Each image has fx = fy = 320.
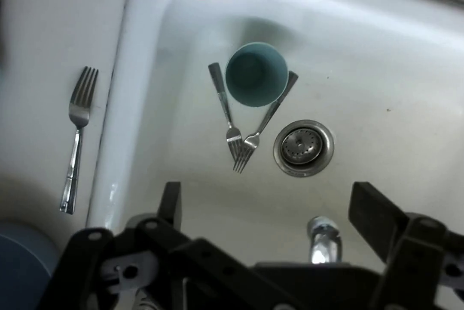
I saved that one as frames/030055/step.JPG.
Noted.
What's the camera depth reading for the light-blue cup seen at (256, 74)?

53.5 cm.

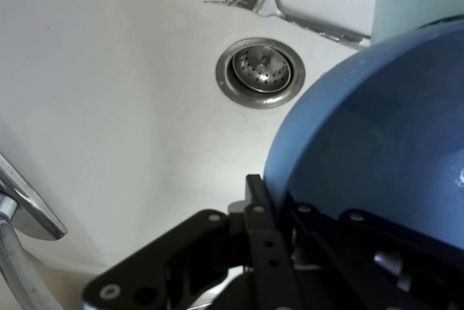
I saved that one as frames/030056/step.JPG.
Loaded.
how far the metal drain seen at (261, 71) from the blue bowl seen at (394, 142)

26.7 cm.

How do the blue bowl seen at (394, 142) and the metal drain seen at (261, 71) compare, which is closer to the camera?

The blue bowl.

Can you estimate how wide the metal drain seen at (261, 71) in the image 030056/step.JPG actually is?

11.7 cm.

